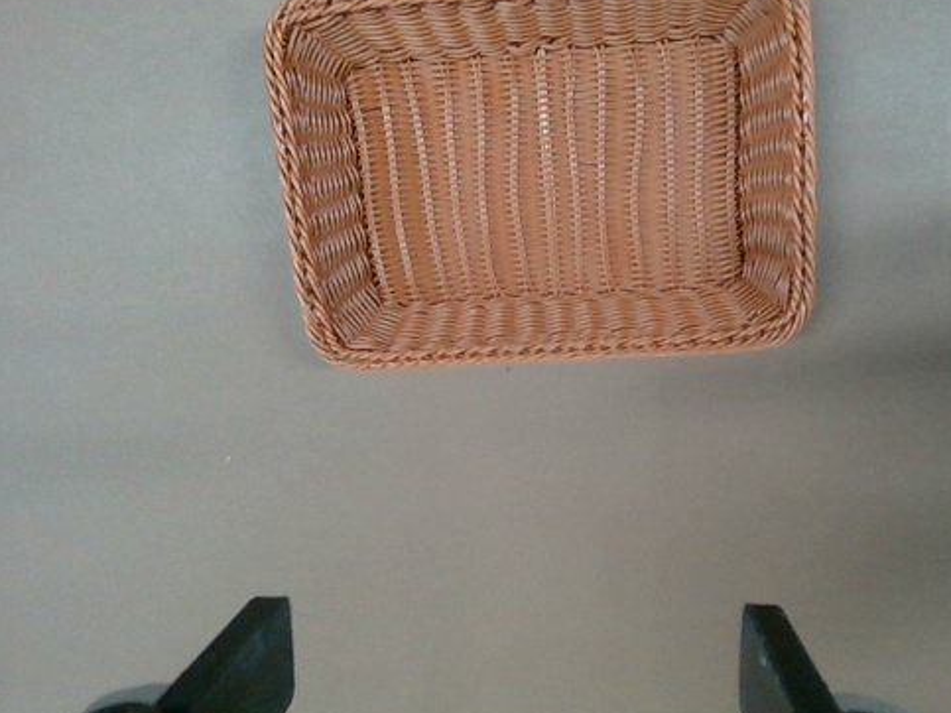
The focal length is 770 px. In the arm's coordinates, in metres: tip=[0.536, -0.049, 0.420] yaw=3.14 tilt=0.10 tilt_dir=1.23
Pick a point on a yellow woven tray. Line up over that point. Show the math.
Yellow woven tray: at (536, 162)
Where the gripper would land: (570, 349)
Offset right in the image ≈ -0.024 m
Offset up in the image ≈ 0.128 m
Image right, in the arm's axes = (cos(yaw), sin(yaw)) = (cos(3.14), sin(3.14)) = (-1.000, 0.002)
Image up, in the arm's axes = (-sin(yaw), cos(yaw)) = (-0.002, -1.000)
Move = offset right · image right + offset up · image up = -0.024 · (-1.000, 0.002) + 0.128 · (-0.002, -1.000) = (0.024, -0.128) m
Target = tip + move = (0.536, -0.049) + (0.024, -0.128) = (0.560, -0.177) m
Distance to move = √(0.024² + (-0.128)²) = 0.130 m
Lined up before moving (within 0.02 m)? 0.130 ≥ 0.02, so no
